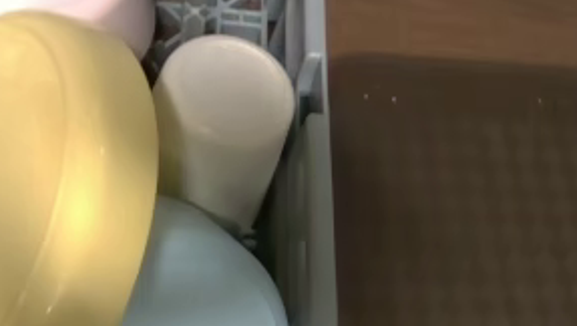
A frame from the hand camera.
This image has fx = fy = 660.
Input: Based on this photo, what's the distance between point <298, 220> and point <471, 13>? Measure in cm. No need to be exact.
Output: approx. 26 centimetres
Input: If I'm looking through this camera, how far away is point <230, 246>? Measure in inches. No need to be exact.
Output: approx. 9 inches
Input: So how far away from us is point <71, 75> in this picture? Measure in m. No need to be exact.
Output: approx. 0.19 metres
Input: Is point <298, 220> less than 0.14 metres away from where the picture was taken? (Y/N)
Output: N
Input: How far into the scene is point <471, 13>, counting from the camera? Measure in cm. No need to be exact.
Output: approx. 46 centimetres
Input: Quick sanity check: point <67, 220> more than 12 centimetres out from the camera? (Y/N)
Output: Y
